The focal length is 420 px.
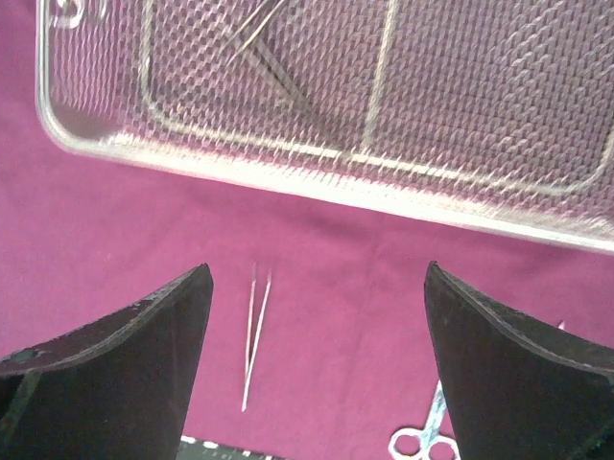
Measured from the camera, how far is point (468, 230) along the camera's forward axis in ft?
0.899

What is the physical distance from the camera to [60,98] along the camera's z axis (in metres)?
0.232

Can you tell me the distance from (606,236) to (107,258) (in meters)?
0.323

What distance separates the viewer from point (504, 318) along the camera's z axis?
94 mm

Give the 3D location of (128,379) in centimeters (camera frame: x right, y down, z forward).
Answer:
(-3.7, 3.1, 8.6)

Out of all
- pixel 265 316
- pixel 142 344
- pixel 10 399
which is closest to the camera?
pixel 10 399

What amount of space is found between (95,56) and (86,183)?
9.3 cm

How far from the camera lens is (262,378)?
0.318 meters

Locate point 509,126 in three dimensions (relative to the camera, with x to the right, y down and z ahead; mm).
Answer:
(129, -66, 257)

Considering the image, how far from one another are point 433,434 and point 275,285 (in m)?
0.165

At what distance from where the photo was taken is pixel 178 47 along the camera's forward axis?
275mm

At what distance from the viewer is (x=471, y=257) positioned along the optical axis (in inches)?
10.93

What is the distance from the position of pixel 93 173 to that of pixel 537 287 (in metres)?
0.322

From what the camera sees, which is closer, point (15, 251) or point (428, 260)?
point (428, 260)

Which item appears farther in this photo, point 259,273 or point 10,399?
point 259,273

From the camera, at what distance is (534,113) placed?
0.830 ft

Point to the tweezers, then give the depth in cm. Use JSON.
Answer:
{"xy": [254, 335], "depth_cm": 31.1}

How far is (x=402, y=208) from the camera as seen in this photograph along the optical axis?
211 millimetres
